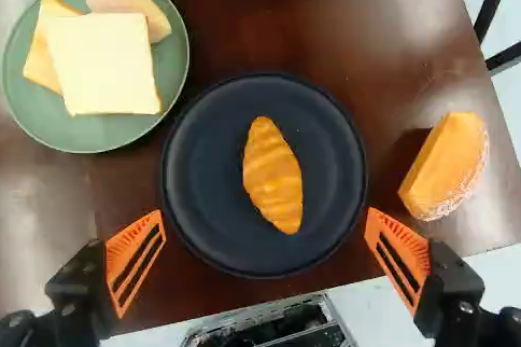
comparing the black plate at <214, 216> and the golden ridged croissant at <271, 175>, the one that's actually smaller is the golden ridged croissant.
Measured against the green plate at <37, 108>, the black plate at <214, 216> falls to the right in the image.
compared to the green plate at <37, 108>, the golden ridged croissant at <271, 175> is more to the right in this shot.
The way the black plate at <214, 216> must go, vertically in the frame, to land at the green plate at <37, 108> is up.
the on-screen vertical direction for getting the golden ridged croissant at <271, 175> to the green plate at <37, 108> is up
